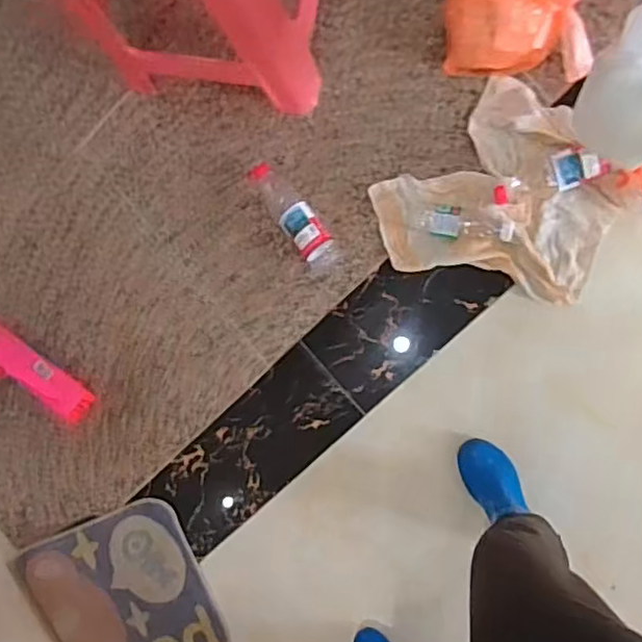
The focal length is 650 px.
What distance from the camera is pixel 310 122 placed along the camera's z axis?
1.30 m

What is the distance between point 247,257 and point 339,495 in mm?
499

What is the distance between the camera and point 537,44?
116.7 centimetres

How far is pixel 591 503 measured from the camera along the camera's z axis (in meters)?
1.21

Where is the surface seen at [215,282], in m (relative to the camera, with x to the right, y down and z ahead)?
(-0.204, -0.067, 1.314)

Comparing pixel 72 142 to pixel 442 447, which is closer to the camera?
pixel 442 447

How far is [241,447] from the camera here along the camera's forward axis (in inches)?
51.28

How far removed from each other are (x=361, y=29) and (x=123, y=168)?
517 mm

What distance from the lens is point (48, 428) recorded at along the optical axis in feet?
4.46

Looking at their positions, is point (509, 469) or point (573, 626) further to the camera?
point (509, 469)

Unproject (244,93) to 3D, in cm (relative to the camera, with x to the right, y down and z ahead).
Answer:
(-14.4, -42.1, 133.8)

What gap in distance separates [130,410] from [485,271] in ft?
2.47

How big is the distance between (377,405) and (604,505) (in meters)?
0.48

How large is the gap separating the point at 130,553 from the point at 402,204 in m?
0.89

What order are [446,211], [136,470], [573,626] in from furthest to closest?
[136,470], [446,211], [573,626]

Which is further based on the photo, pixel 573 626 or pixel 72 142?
pixel 72 142

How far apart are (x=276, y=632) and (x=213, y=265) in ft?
2.47

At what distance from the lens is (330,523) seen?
1265 mm

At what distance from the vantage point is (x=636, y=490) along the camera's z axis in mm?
1200

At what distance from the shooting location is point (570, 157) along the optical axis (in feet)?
3.76

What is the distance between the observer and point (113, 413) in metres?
1.34

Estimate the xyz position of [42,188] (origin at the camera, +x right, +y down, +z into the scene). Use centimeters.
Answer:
(-55.1, -25.0, 137.9)

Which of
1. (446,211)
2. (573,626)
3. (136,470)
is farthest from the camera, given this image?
(136,470)
